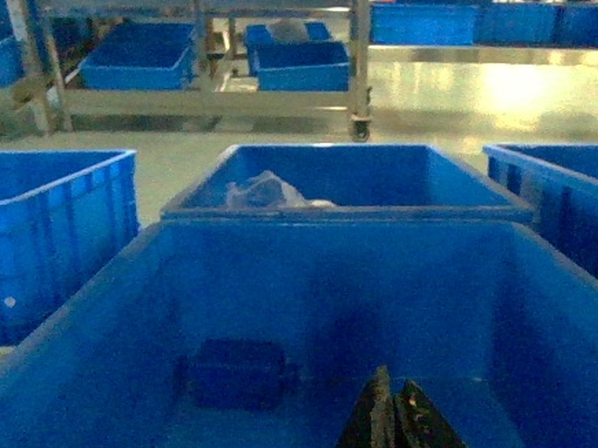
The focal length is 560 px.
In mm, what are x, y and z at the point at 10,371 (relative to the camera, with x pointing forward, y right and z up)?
(249, -127, -66)

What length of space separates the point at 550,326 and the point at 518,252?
0.277 ft

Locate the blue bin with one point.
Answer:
(344, 281)

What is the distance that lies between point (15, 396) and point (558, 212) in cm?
61.2

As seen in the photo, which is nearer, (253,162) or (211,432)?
(211,432)

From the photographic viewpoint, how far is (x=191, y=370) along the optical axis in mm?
472

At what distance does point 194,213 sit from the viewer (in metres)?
0.51

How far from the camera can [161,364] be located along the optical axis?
1.481 ft

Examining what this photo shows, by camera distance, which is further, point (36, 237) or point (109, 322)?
point (36, 237)

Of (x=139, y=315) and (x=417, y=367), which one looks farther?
(x=417, y=367)

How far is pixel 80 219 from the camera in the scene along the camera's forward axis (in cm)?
74.6

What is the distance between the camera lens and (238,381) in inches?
18.51

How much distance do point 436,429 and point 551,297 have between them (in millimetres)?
338

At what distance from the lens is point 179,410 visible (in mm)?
480

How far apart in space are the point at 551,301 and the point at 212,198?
0.42 meters

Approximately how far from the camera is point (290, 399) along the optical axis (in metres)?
0.49

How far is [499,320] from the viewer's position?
0.47m

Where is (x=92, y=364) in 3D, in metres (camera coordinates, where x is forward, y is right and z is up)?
(0.325, -0.120, -0.082)
